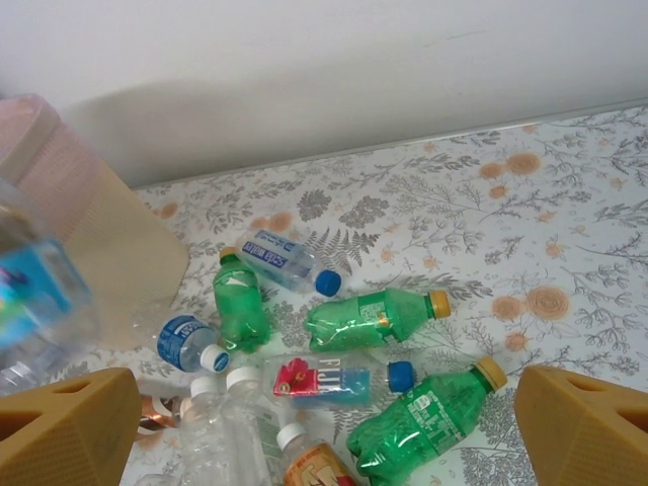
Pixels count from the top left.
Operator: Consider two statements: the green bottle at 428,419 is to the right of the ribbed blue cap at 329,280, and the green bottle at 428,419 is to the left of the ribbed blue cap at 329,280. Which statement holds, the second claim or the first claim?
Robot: The first claim
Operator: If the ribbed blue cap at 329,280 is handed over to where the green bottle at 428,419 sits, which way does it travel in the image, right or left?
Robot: Right
